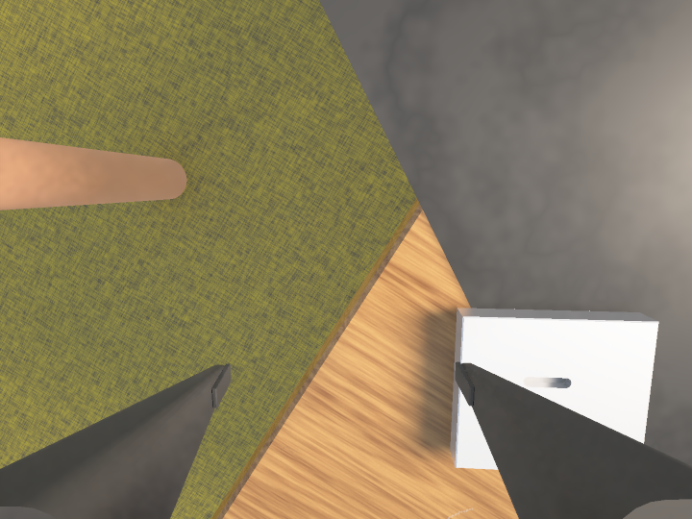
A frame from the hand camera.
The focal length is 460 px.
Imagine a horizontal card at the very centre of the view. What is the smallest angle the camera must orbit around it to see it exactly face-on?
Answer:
10°.
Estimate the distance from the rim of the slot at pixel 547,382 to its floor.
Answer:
0.5 centimeters.
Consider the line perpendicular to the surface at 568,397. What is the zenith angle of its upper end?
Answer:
0°.
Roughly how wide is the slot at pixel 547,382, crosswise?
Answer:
0.4 centimeters.
